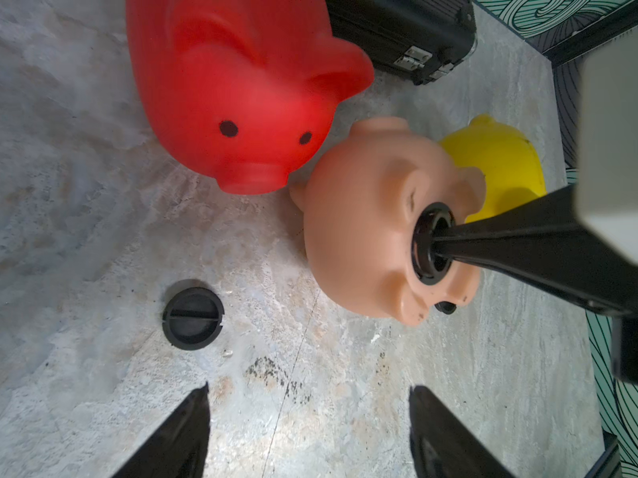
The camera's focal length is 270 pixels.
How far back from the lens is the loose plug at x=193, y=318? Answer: 164 mm
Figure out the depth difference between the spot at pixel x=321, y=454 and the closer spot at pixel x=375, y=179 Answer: 60 mm
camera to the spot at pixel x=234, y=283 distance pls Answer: 186 mm
